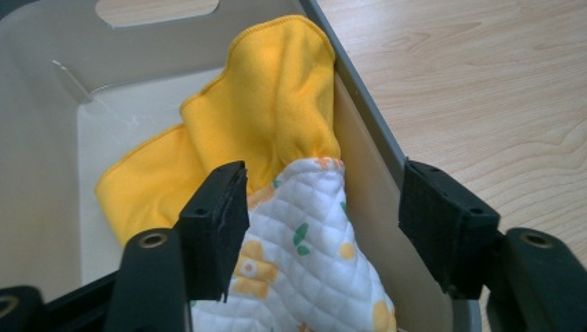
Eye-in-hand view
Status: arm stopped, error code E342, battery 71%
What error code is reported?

E342

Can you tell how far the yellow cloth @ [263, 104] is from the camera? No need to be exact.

15 cm

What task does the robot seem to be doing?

It seems to be picking up something from a bin or putting it in.

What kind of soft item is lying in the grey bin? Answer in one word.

Cloth

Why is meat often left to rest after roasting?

Resting helps the meat keep more of its juices when it is cut.

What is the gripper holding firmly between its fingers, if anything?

Nothing that can be seen

